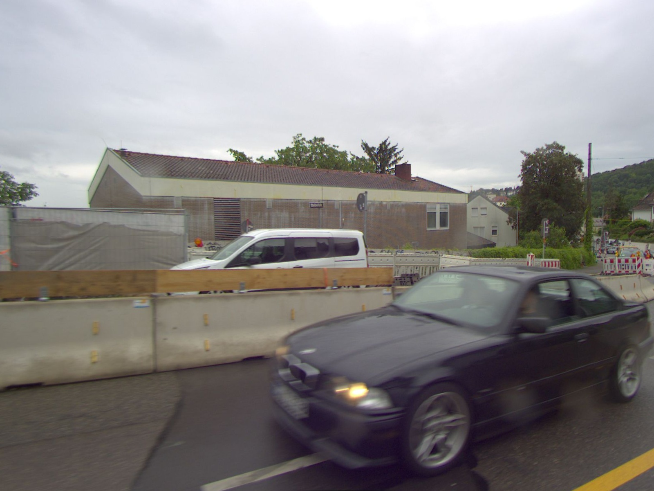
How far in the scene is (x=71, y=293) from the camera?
4518 millimetres

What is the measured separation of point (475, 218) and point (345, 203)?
3917 cm

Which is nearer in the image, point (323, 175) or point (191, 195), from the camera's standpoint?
point (191, 195)

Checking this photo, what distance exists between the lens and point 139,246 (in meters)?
9.77

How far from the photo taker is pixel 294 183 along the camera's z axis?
77.7 feet

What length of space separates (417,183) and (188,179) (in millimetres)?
21226

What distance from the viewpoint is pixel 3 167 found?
3248 cm

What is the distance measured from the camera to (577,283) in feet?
17.4

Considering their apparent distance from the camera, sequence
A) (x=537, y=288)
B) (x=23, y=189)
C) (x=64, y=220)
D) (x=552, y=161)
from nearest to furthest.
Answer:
1. (x=537, y=288)
2. (x=64, y=220)
3. (x=23, y=189)
4. (x=552, y=161)

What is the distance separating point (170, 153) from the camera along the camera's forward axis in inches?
968

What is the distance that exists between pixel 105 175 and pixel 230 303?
21.2 meters

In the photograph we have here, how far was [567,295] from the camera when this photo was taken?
4.25 metres

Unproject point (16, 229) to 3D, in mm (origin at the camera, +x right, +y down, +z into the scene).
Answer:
(-6601, -317, 8926)

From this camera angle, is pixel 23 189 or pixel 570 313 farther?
pixel 23 189

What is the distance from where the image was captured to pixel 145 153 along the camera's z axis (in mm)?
23313

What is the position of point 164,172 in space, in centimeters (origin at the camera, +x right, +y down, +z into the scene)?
(-770, -333, 1959)

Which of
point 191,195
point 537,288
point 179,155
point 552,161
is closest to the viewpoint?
point 537,288

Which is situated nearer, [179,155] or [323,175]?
[179,155]

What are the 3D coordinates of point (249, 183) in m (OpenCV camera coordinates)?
(-4.08, -3.21, 21.79)

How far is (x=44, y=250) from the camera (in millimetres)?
9202

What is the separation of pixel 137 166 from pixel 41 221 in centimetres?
1102

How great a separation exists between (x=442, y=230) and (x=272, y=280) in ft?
98.4

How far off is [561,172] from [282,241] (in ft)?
177
